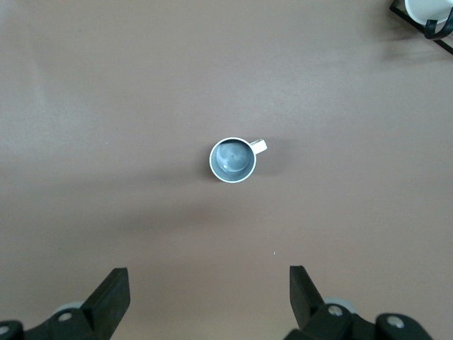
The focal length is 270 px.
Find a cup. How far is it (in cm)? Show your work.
Position in the image: (233, 155)
Opposite edges: (209, 160), (255, 160)
Size in the image = 255 - 209 = 46 px
Real size ≈ 9.5 cm
Distance = focal length * real size / size in the image = 270 * 9.5 / 46 = 55.8 cm
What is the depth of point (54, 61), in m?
0.567
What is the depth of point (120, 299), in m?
0.140
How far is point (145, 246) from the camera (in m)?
0.624
